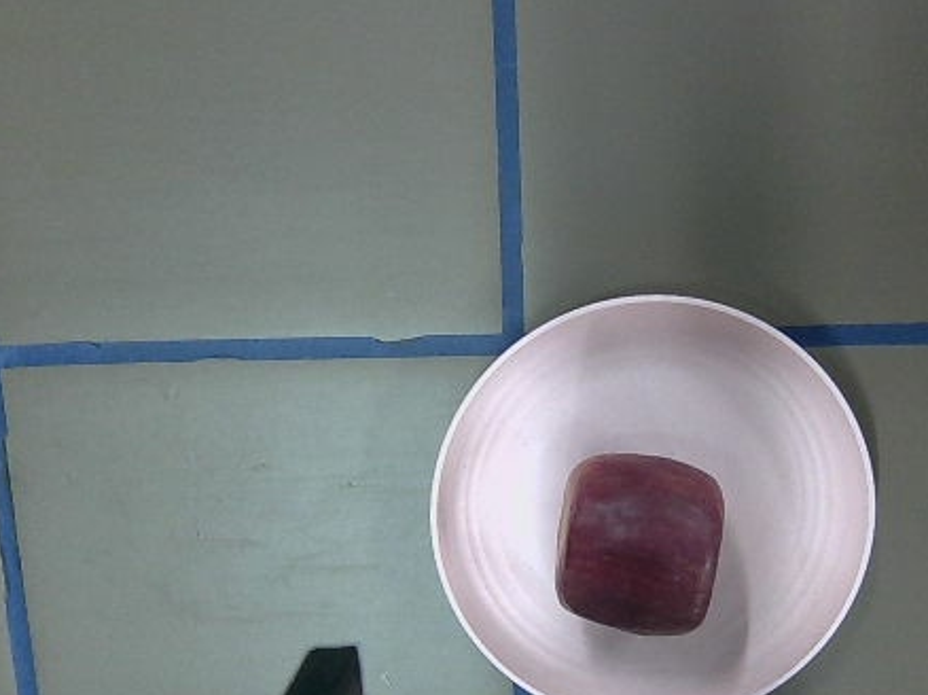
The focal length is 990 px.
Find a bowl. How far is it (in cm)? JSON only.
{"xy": [689, 380], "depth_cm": 44.5}
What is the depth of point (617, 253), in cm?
43.9
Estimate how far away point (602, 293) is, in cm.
44.2
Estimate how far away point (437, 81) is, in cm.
42.4
